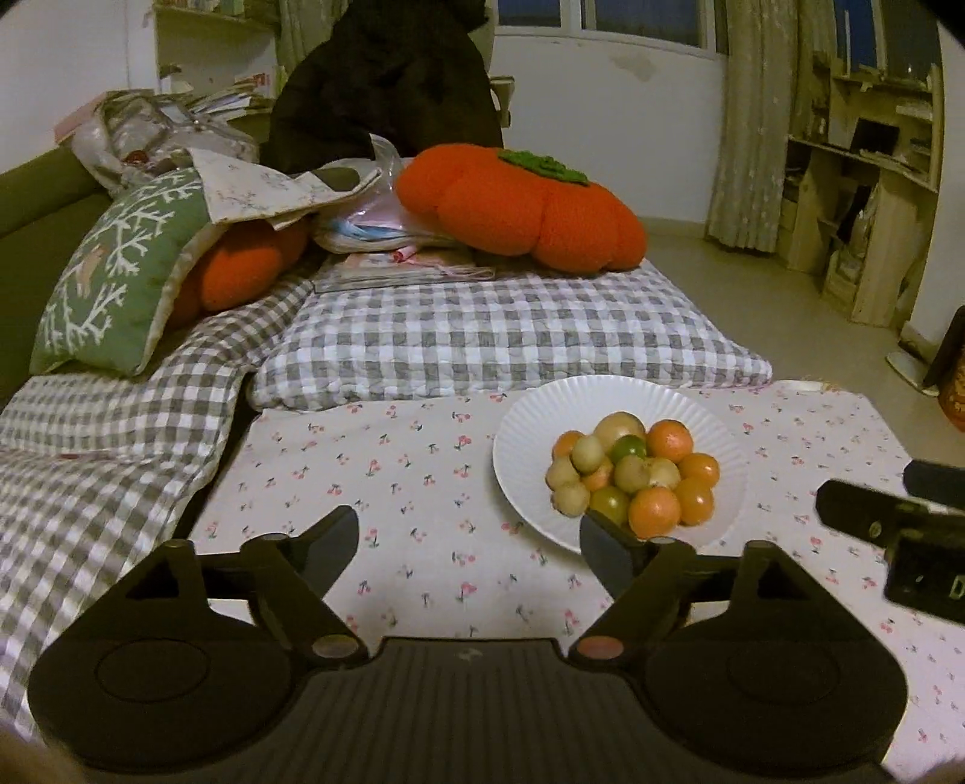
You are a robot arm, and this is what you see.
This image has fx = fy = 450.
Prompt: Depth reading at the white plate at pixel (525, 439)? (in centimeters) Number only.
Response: 37.8

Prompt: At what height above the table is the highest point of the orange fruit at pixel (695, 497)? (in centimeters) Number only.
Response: 5.6

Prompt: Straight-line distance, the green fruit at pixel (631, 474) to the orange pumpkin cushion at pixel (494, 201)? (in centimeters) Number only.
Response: 36.9

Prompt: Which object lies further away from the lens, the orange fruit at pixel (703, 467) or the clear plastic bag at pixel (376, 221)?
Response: clear plastic bag

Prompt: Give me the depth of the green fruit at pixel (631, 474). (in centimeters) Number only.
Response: 30.1

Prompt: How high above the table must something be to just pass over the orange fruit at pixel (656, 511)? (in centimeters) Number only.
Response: 6.3

